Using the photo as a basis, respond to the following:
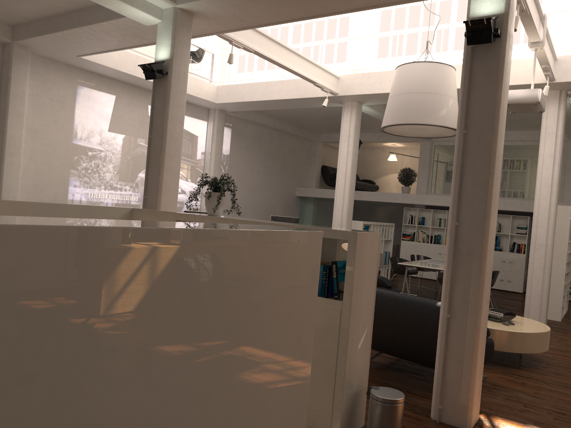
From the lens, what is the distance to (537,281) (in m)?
10.3

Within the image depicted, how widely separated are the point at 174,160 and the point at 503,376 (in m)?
5.76

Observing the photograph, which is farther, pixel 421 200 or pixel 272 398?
pixel 421 200

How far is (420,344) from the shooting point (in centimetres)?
597

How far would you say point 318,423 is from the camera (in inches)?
179

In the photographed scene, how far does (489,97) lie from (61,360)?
4.52m

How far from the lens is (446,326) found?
5091 mm

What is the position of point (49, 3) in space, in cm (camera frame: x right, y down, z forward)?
(-417, -373, 874)

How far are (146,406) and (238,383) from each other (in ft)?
2.46

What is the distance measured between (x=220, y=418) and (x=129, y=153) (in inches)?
444

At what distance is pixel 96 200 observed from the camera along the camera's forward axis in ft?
41.1

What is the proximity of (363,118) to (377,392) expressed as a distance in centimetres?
1317

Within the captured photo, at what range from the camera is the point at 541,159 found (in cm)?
1039

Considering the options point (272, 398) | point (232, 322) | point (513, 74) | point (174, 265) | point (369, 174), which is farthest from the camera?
point (369, 174)

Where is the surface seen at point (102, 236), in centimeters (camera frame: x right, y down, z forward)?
(-82, 10, 221)

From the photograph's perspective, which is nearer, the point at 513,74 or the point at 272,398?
the point at 272,398

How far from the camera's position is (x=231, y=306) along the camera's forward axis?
301 centimetres

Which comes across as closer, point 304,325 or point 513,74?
point 304,325

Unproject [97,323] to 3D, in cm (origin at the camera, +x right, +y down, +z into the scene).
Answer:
(-85, 49, 223)

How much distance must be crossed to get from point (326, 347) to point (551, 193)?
788cm

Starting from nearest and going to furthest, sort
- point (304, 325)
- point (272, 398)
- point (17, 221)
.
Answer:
point (17, 221) < point (272, 398) < point (304, 325)

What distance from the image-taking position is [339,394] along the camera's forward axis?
444 centimetres

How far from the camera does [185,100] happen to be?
785 centimetres
